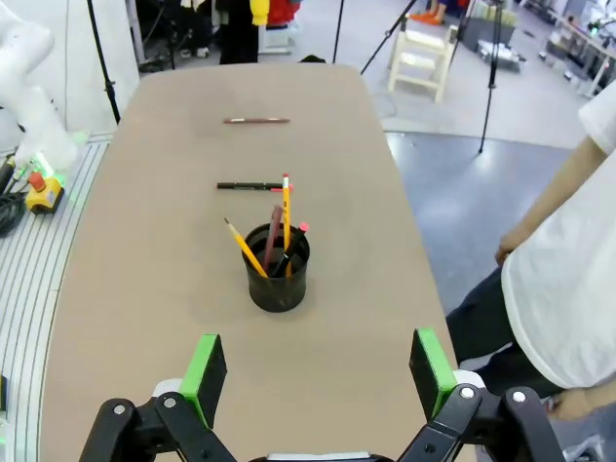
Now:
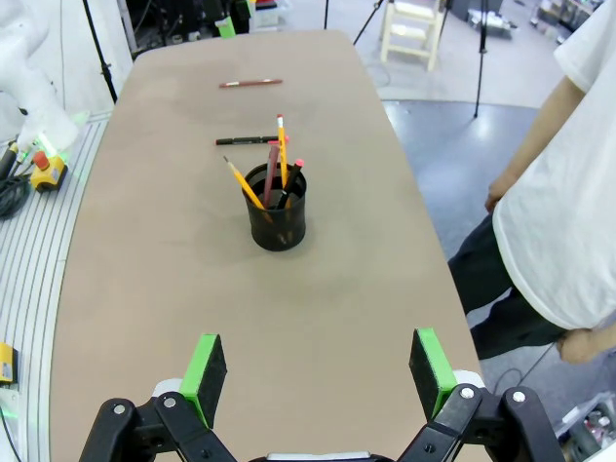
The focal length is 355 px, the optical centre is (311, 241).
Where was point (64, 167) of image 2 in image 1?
[61, 189]
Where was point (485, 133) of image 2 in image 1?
[489, 169]
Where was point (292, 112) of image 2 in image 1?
[297, 155]
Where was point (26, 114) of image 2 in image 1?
[24, 131]
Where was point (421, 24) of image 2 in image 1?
[431, 55]
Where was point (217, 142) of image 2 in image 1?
[219, 186]
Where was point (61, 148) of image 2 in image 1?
[59, 169]
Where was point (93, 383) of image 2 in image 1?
[83, 431]
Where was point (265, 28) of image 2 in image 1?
[274, 49]
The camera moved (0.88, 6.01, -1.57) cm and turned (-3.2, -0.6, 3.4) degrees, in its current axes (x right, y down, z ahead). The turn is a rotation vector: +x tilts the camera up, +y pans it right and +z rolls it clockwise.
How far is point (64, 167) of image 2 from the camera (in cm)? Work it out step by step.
Same point in image 1: (61, 189)
Lens distortion: too large to triangulate
Depth by eye ~ 76.1 cm
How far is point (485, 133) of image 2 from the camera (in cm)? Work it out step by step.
Same point in image 1: (489, 169)
Lens distortion: too large to triangulate
Depth by eye ~ 215.5 cm
